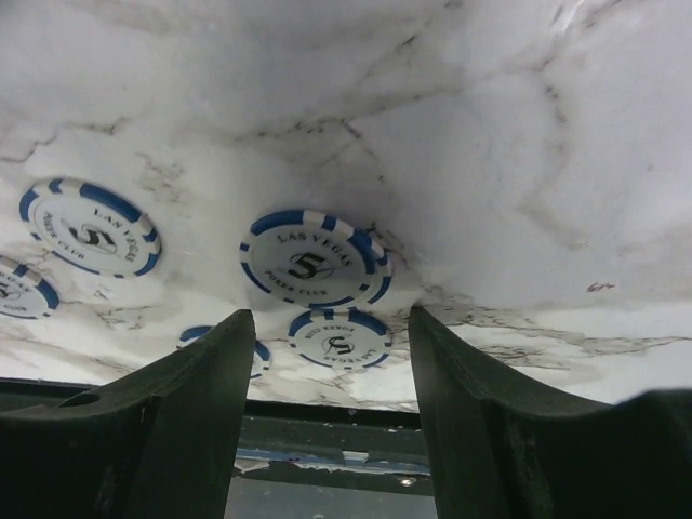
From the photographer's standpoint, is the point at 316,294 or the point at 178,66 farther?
the point at 316,294

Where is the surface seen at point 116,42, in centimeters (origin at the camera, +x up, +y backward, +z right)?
(4.5, -8.6, -4.8)

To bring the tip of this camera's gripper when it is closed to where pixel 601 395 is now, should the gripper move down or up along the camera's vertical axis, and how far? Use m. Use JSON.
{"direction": "down", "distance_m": 0.038}

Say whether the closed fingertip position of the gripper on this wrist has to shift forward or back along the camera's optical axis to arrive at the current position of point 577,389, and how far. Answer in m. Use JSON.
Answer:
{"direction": "forward", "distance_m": 0.031}

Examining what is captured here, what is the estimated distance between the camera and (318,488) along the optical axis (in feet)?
1.101

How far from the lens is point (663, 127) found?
0.089m

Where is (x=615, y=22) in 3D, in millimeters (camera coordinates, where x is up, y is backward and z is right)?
(43, -75, 48)

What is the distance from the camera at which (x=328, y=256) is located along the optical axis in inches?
5.01

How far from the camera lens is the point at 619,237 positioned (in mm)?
113

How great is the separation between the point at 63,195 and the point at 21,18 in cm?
4.9

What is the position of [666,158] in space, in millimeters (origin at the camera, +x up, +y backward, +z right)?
(23, -94, 71)

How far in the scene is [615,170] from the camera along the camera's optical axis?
98 mm

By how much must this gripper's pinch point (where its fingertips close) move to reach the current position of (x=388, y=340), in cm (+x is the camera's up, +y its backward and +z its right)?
(-1.0, -1.4, 2.1)

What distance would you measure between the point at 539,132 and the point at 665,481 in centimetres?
7.7

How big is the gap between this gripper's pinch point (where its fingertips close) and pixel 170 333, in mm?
74

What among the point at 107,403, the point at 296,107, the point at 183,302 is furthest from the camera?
the point at 183,302

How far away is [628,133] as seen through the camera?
0.091 m

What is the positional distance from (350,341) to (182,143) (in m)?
0.096

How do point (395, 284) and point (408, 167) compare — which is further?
point (395, 284)

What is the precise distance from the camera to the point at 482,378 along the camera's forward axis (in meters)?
0.083

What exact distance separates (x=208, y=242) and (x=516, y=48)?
9.7 centimetres

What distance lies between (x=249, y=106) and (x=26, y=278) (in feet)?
0.384

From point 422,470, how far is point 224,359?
0.217 metres

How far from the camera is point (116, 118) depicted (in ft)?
0.329

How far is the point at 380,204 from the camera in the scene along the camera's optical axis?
0.113m

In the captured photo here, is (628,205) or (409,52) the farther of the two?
(628,205)

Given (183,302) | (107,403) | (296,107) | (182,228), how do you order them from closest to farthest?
(107,403), (296,107), (182,228), (183,302)
